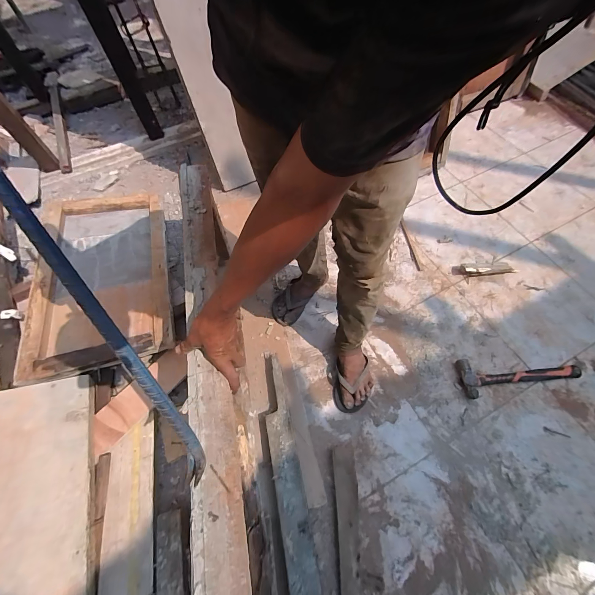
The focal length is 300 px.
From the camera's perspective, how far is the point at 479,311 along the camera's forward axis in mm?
1042

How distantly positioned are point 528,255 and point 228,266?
1.22 m

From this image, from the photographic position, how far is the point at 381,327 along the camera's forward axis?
1045mm

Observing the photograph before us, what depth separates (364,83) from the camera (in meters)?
0.19

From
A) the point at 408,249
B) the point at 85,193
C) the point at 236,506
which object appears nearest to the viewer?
the point at 236,506

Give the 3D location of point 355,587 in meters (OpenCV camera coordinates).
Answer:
(0.139, 0.688, 0.710)

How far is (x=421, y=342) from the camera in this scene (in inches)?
39.51

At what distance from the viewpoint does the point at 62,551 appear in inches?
25.32

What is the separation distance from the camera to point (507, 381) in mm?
926

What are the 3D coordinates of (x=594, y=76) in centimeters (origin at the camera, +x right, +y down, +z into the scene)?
(141.5, -105.2, 136.2)

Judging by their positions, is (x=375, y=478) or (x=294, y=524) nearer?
(x=294, y=524)

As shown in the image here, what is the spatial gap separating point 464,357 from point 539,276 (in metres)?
0.46

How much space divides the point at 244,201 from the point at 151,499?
46.49 inches

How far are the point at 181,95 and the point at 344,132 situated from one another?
198.9 cm

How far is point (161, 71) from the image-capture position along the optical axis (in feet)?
5.43

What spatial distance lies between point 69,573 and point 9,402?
415 mm

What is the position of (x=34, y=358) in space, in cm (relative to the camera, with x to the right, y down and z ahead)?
(-72.3, 16.8, 84.7)

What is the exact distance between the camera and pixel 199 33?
0.99 metres

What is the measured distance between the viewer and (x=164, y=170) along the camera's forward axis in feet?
4.97

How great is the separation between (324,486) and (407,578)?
274mm

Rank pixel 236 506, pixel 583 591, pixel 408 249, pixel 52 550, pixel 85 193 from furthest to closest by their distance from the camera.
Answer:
pixel 85 193 > pixel 408 249 > pixel 583 591 > pixel 52 550 > pixel 236 506

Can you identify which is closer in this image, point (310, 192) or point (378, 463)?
point (310, 192)
